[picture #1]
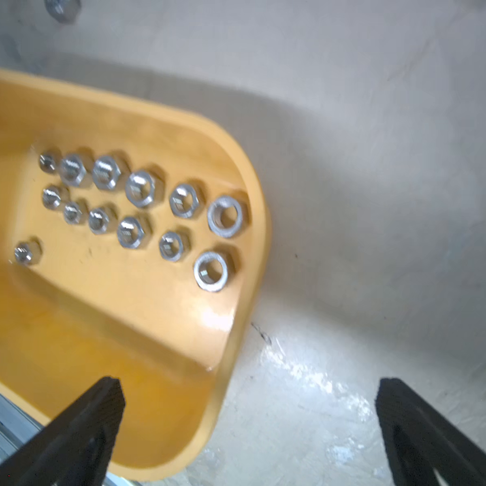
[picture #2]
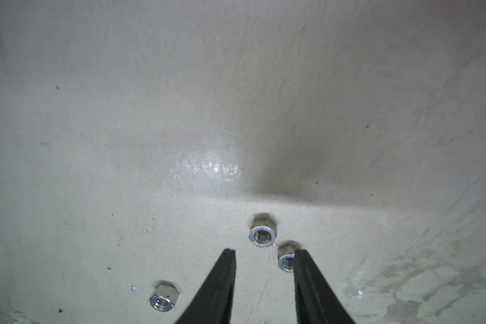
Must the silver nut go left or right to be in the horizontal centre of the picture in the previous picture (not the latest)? Right.
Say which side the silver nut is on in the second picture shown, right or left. Left.
